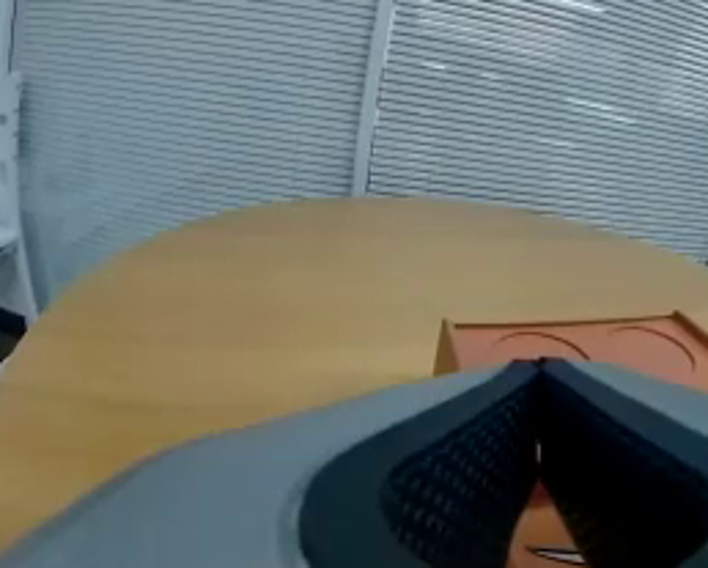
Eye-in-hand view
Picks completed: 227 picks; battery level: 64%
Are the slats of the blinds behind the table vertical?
No, they are horizontal.
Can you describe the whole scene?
A grey gripper with dark, textured fingers reaches over a light wooden table with a curved edge. An orange box-like item with curved marks sits on the table, partly hidden by the gripper. Behind the table are large panels covered with horizontal blinds.
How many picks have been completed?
227 picks
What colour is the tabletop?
The tabletop is a light, yellowish wood colour.
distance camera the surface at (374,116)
0.951 meters
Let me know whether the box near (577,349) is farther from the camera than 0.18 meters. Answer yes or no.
Yes
